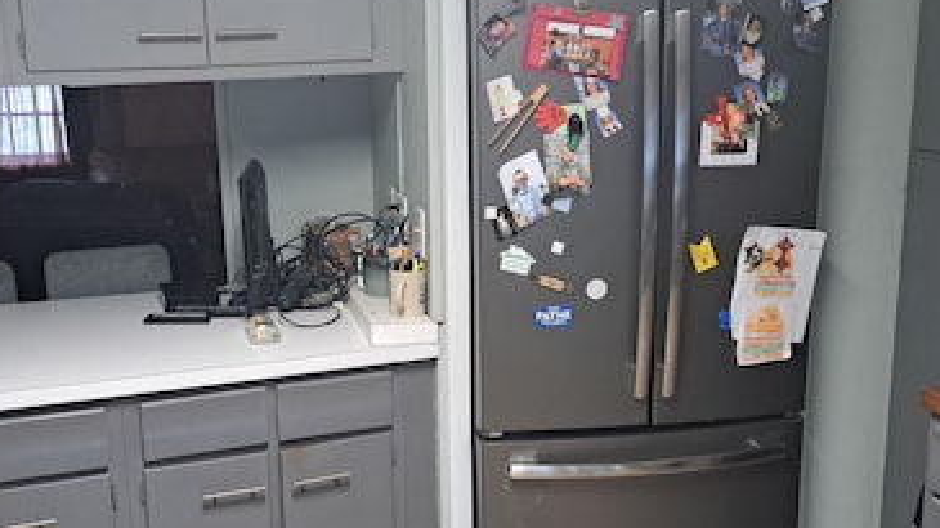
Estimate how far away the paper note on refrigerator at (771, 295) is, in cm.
283.4
